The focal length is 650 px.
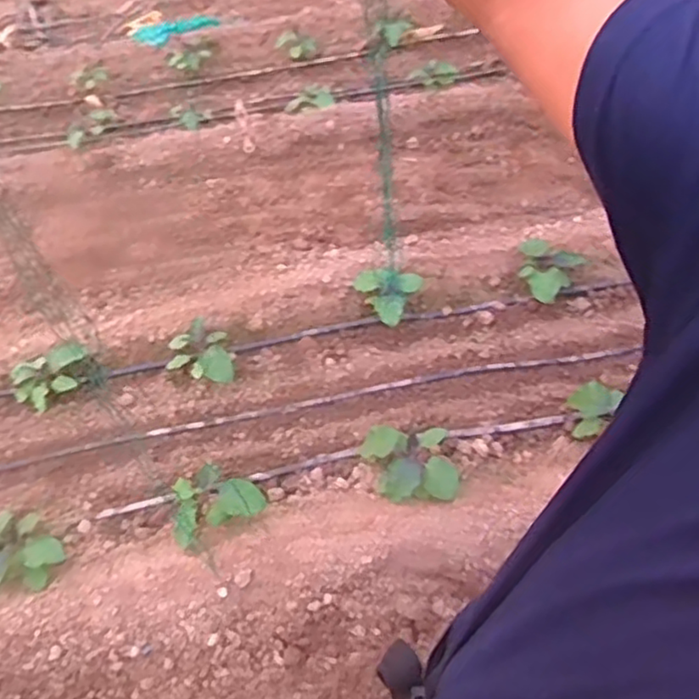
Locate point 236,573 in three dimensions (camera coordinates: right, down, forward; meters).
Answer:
(-0.281, 0.554, 1.619)

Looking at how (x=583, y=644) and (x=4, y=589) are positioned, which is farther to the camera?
(x=4, y=589)

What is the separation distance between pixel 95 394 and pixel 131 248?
0.695m

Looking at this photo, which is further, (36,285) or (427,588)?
(36,285)

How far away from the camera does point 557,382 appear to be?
202.1 cm

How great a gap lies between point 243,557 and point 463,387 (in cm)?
84.3

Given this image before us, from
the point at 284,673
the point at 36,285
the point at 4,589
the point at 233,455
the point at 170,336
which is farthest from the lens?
the point at 36,285

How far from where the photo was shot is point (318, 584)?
1584 mm

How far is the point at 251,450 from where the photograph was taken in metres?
1.966

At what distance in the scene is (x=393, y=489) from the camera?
5.682 ft

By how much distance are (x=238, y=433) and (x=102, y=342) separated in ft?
1.921

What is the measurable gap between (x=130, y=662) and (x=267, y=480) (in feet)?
1.882

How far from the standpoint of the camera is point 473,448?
187.5 centimetres

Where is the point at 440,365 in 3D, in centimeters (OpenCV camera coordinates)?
(29.1, 5.0, 208.8)

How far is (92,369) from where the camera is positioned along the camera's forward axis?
214.0 centimetres

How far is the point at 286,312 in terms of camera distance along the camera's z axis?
2198mm

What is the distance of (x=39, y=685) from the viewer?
5.066ft

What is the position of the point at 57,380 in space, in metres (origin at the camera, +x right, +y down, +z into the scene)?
(-0.934, 0.099, 2.089)

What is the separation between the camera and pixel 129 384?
6.971 feet

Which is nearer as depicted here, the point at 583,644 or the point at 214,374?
the point at 583,644

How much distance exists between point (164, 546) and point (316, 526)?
40.6cm

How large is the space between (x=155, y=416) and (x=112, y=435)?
0.142 metres

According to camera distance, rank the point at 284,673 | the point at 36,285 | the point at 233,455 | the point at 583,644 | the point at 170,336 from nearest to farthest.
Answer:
the point at 583,644
the point at 284,673
the point at 233,455
the point at 170,336
the point at 36,285
